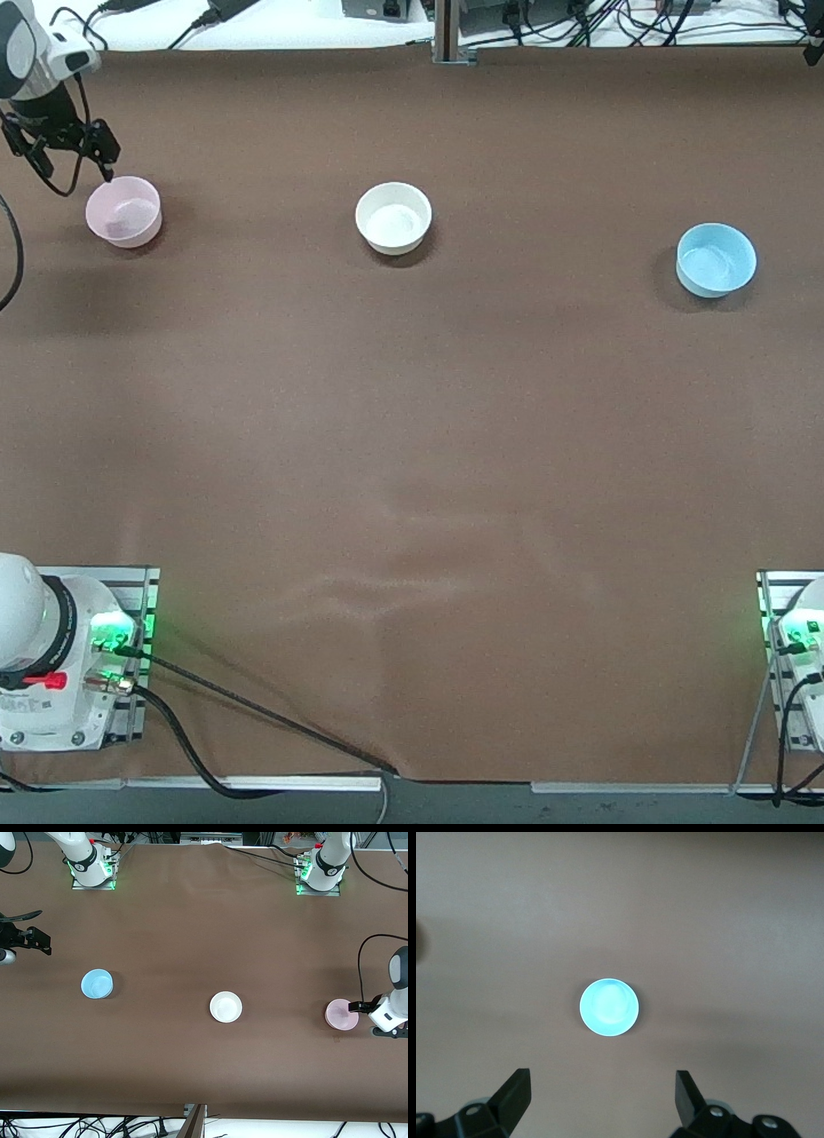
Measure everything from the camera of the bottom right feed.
Is the blue bowl @ (x=609, y=1006) within a radius of 700 mm around the gripper fingertips?
Answer:
Yes
